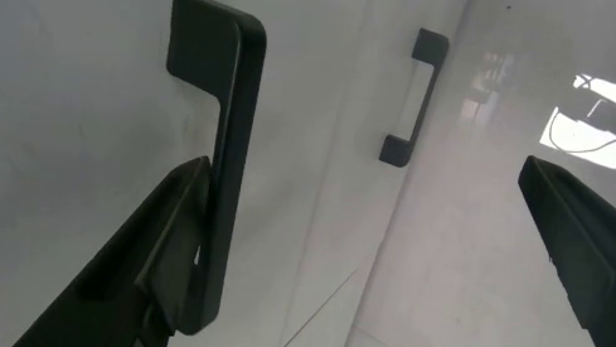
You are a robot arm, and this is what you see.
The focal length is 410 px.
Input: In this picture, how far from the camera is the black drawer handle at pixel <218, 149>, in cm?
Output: Maybe 12.7 centimetres.
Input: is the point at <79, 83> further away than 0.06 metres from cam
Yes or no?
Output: yes
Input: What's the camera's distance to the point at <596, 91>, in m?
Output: Estimated at 0.430 metres.
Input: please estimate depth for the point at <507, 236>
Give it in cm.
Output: I'd say 50.8 centimetres.
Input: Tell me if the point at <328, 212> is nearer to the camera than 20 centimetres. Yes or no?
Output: no
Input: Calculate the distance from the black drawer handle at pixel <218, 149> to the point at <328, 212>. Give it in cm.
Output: Around 17.1 centimetres.
